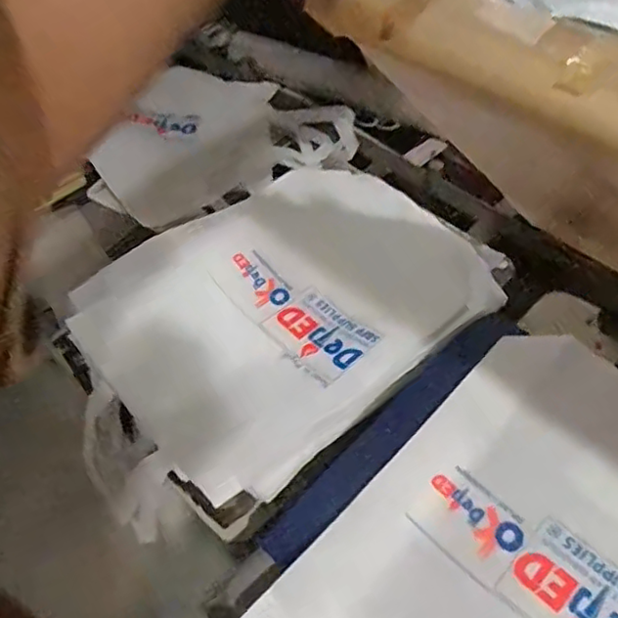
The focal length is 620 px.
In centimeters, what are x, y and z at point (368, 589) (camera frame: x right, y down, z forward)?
(5.0, 23.9, 53.3)

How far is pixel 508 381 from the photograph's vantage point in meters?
0.615

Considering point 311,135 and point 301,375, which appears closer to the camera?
point 301,375

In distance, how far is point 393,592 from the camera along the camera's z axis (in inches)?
20.89

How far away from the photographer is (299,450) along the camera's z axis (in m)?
0.652

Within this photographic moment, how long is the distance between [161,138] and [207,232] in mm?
344

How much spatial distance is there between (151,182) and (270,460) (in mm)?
554

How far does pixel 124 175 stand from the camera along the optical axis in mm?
1041

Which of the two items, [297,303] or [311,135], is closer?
[297,303]

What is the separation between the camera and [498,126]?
1008 millimetres

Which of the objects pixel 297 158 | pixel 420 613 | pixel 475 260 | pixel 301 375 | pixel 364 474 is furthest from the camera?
pixel 297 158

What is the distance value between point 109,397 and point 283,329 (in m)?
0.207

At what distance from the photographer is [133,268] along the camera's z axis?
74.5 centimetres

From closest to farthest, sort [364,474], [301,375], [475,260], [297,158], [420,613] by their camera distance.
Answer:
[420,613] < [364,474] < [301,375] < [475,260] < [297,158]

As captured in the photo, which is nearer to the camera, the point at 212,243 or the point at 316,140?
the point at 212,243

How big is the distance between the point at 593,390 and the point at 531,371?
61 millimetres

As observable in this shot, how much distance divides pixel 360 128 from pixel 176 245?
434 mm

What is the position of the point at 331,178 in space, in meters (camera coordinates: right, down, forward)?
(0.031, -0.182, 0.868)

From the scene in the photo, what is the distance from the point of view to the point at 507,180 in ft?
3.299

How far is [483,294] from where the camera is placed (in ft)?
2.479

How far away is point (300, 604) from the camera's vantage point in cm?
51.5

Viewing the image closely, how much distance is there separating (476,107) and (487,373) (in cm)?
58.2

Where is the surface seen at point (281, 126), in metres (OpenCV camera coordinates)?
(-0.047, -0.307, 1.050)
